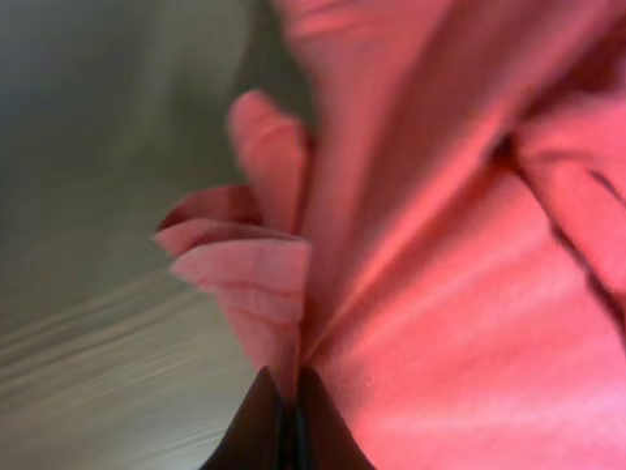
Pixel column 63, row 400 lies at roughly 10.2 in from the camera.
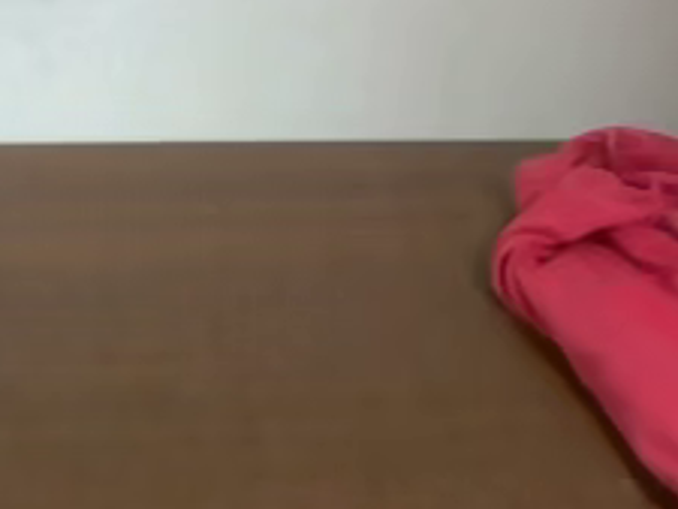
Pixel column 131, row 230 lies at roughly 20.4 in from the camera.
